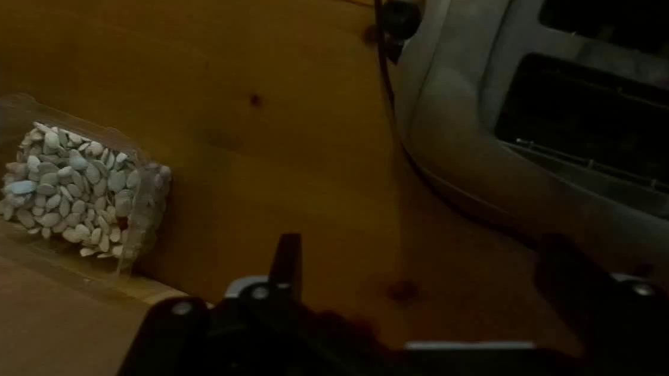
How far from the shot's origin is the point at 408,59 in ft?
0.700

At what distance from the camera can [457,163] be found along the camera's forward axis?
213mm

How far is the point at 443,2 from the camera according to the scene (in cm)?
19.4

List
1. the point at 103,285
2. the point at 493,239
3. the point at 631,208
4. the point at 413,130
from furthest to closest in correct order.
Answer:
the point at 103,285
the point at 493,239
the point at 413,130
the point at 631,208

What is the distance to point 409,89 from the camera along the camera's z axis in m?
0.215

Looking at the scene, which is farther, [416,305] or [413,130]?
[416,305]

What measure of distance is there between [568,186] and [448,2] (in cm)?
9.5

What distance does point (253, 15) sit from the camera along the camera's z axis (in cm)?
40.2

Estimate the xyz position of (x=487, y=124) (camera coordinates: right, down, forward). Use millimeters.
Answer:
(68, -28, 194)

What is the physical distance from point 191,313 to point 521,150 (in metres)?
0.154

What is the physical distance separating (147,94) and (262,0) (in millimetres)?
147

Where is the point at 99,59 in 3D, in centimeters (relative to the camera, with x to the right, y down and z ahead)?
(-23.8, -13.0, 44.7)

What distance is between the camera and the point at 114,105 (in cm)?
44.7

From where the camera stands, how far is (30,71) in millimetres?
470

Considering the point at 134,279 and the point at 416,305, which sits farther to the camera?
the point at 134,279

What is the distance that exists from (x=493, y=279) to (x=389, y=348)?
0.364 feet

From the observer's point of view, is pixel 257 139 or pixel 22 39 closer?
pixel 257 139

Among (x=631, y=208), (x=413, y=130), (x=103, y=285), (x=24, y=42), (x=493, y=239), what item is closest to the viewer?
(x=631, y=208)

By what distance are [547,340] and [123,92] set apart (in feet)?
1.487

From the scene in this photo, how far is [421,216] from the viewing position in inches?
14.75

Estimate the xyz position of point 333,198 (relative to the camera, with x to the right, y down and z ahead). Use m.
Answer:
(-0.001, 0.010, 0.394)

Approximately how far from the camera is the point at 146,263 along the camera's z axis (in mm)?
451

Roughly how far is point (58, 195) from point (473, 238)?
39.1 centimetres
